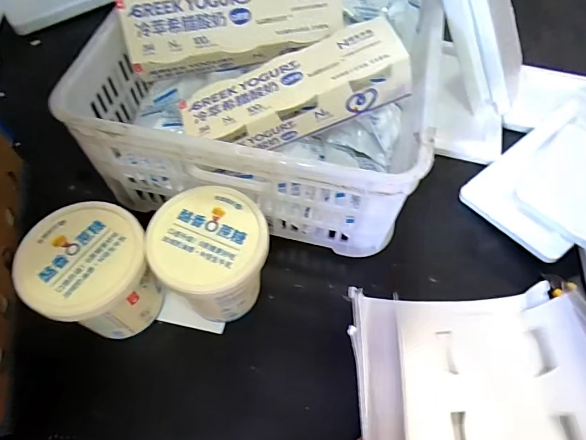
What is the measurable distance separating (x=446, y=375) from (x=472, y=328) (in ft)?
0.217

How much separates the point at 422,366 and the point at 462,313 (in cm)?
8.5

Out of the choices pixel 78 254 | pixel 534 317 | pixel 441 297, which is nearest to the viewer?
pixel 78 254

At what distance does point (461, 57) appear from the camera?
1.869 feet

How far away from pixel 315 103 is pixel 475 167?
0.935ft

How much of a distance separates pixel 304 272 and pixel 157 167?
22.4 centimetres

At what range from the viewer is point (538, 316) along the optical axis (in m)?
0.457

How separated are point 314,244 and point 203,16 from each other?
31.8 centimetres

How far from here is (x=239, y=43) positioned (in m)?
0.516

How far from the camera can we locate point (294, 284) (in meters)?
0.514

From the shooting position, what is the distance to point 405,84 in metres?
0.480

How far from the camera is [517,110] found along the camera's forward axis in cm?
63.7

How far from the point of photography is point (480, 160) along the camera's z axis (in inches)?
23.69

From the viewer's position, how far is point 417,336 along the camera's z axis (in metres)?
0.473

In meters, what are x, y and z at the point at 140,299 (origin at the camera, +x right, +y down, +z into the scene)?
(-0.161, 0.083, 0.422)

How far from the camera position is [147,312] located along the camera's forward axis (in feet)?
1.481

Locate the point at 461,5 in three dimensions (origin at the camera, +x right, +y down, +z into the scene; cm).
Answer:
(21.9, -27.8, 52.7)

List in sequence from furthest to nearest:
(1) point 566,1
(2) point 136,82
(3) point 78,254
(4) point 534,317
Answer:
(1) point 566,1 → (2) point 136,82 → (4) point 534,317 → (3) point 78,254

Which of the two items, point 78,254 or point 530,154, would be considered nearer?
point 78,254

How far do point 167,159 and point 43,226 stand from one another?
0.139m

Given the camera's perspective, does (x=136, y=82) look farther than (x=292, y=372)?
Yes

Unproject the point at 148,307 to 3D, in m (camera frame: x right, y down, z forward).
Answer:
(-0.162, 0.097, 0.447)

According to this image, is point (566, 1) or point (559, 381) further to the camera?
point (566, 1)
